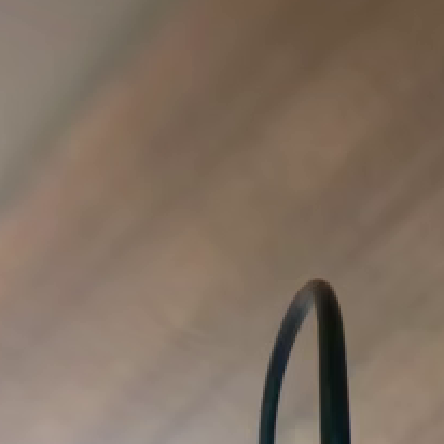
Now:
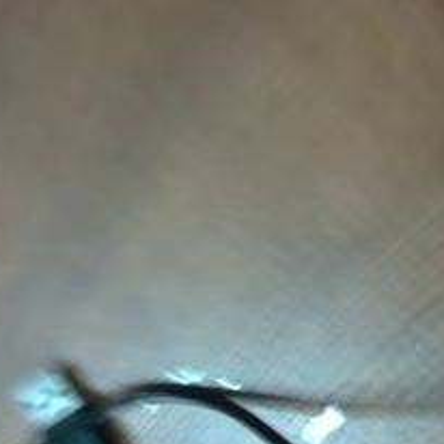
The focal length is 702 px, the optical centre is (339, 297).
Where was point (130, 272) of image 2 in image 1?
out of view
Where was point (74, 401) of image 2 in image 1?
out of view
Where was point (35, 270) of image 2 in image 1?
out of view
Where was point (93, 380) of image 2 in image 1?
out of view
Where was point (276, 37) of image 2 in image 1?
out of view
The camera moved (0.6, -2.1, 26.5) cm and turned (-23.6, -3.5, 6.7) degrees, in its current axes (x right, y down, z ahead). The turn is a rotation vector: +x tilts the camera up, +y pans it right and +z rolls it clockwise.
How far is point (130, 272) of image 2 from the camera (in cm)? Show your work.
Match in image 1: out of view, so can't triangulate
Depth by eye: about 17.7 cm
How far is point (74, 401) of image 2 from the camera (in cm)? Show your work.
Match in image 1: out of view, so can't triangulate
Depth by eye: about 19.5 cm
